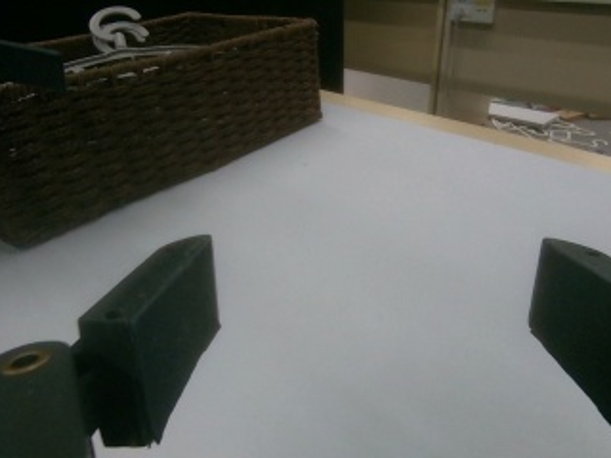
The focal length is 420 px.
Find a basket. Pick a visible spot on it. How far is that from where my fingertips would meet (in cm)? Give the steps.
Where the fingertips would meet: at (368, 253), depth: about 11.2 cm
Basket: at (155, 119), depth: about 37.9 cm
Ahead = object depth - fingertip depth = 37.9 - 11.2 = 26.7 cm
Right of the fingertips: about -17.3 cm
Down from the fingertips: about -10.7 cm
Total distance = sqrt(ahead^2 + right^2 + down^2) = sqrt(26.7^2 + (-17.3)^2 + (-10.7)^2) = 33.6 cm
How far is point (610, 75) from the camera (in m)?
1.392
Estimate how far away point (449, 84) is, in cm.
179.5
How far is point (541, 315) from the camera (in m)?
0.095
